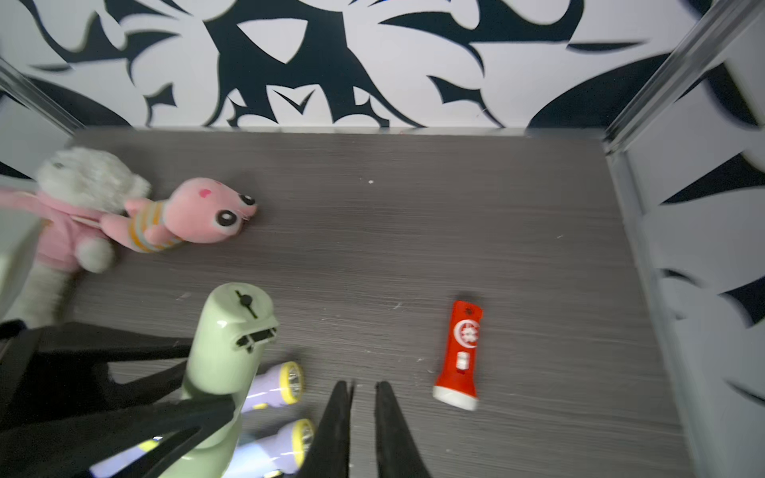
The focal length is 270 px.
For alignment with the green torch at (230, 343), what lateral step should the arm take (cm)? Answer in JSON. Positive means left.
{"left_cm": 6.7}

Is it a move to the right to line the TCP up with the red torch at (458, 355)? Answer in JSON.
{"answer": true}

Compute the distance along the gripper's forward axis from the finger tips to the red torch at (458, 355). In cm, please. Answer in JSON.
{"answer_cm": 16.5}

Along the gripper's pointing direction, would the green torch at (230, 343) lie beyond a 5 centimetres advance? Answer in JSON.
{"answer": false}

